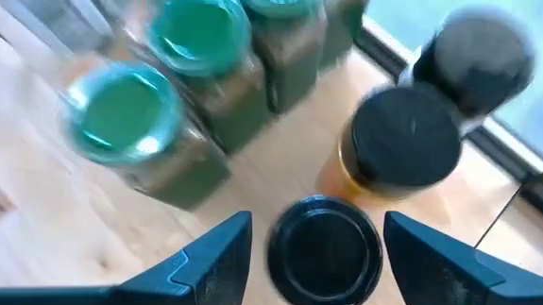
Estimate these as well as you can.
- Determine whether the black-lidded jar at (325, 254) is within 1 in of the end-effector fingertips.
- Yes
